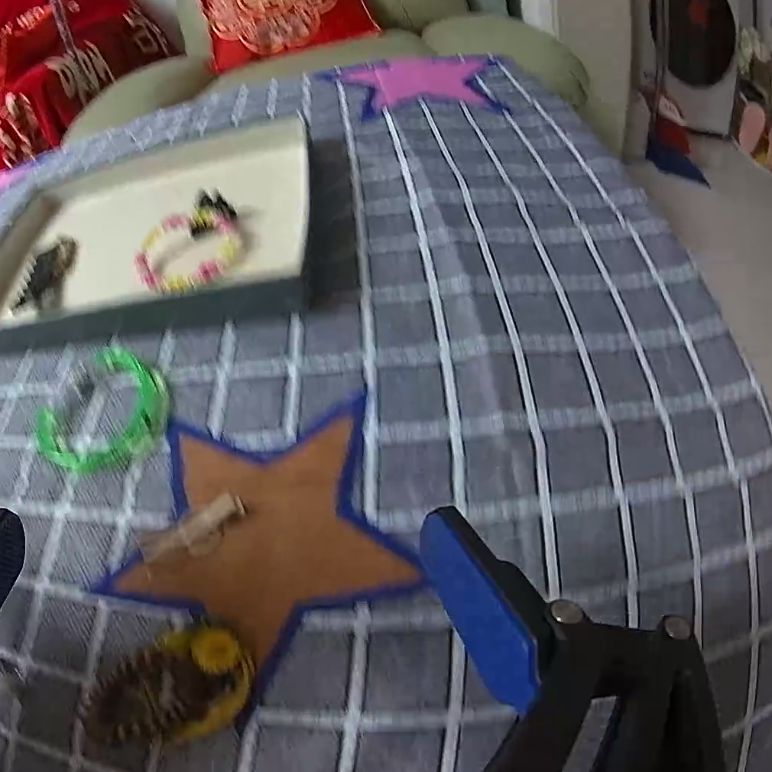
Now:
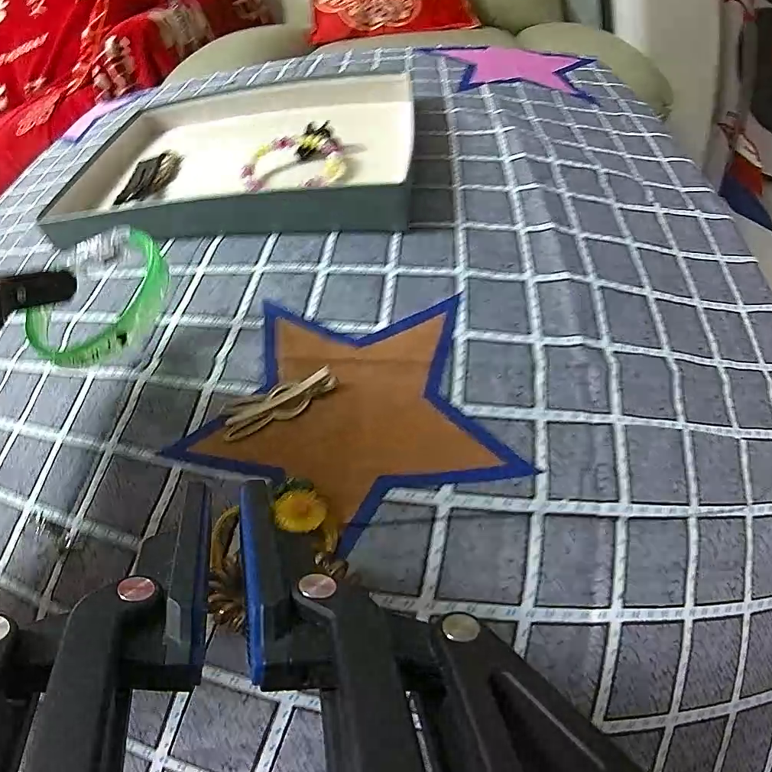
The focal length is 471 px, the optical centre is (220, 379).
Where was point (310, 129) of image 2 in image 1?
[205, 200]
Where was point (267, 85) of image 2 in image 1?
[158, 149]
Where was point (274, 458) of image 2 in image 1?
[192, 590]
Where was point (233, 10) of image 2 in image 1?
[134, 45]
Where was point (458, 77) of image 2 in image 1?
[359, 106]
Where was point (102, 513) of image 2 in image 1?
[47, 651]
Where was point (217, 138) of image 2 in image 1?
[112, 215]
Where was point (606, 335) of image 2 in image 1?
[531, 410]
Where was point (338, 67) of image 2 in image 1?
[232, 114]
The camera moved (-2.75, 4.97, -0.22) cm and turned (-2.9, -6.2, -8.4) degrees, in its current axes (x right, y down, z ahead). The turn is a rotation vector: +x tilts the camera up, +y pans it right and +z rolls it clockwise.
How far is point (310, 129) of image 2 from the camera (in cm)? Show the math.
In image 1: (205, 200)
Lens distortion: too large to triangulate
Depth by eye ≈ 32.6 cm
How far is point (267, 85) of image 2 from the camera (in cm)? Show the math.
In image 1: (158, 149)
Lens distortion: too large to triangulate
Depth by eye ≈ 39.6 cm
